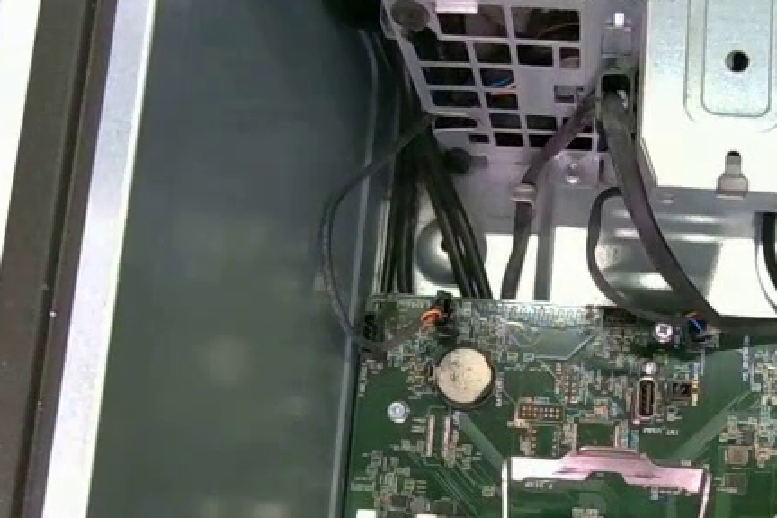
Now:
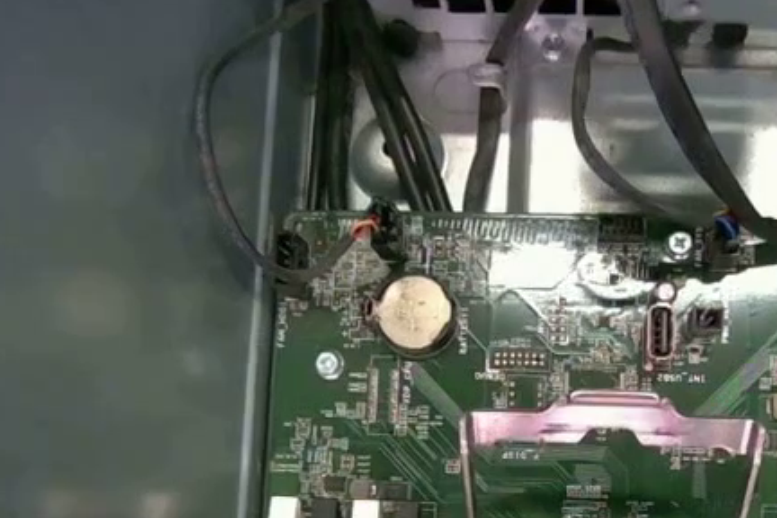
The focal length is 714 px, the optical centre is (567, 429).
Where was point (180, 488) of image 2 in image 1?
[299, 501]
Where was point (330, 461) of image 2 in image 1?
[396, 483]
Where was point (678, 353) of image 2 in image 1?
[659, 413]
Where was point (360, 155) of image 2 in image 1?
[422, 247]
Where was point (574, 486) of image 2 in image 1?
[578, 509]
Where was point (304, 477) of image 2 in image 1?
[376, 495]
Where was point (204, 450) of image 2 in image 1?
[312, 474]
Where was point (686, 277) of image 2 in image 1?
[667, 356]
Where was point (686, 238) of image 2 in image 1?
[668, 327]
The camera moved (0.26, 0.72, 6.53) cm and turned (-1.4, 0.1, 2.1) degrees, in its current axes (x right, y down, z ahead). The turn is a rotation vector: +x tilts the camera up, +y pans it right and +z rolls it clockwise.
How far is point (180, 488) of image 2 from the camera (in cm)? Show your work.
Same point in image 1: (299, 501)
Lens distortion: small
With the camera's turn undone = (299, 501) rotated by (1.4, -0.1, -2.1) degrees = (301, 493)
Parallax in x = 301 - 180 = 121 px
Pixels from centre = 301 - 567 = -266 px
Depth = (focal length * move right - pixels from centre * move ahead) / parallax = (714 * 0.26 - (-266) * 6.53) / 121 = (185.64 - (-1736.98)) / 121 = 1922.62 / 121 = 15.9 cm
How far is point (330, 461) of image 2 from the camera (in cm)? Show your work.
Same point in image 1: (396, 483)
Lens distortion: small
With the camera's turn undone = (396, 483) rotated by (1.4, -0.1, -2.1) degrees = (397, 472)
Parallax in x = 397 - 330 = 67 px
Pixels from centre = 397 - 567 = -170 px
Depth = (focal length * move right - pixels from centre * move ahead) / parallax = (714 * 0.26 - (-170) * 6.53) / 67 = (185.64 - (-1110.1)) / 67 = 1295.74 / 67 = 19.3 cm
